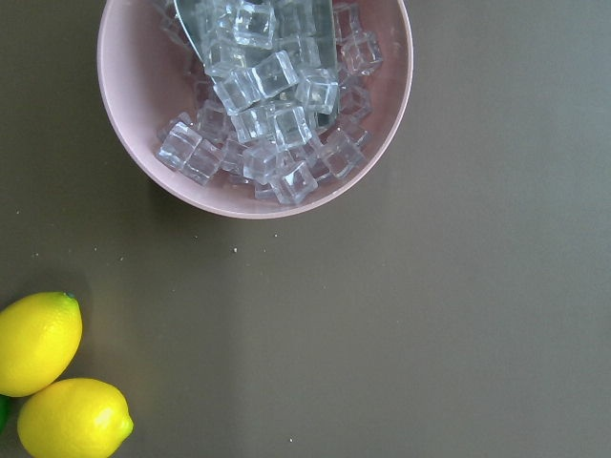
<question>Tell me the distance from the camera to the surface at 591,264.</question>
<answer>38.6cm</answer>
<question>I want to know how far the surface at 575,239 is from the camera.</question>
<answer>38.5cm</answer>
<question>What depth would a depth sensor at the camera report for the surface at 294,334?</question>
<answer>38.8cm</answer>
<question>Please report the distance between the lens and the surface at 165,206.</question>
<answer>38.0cm</answer>
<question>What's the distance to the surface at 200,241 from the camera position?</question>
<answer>38.2cm</answer>
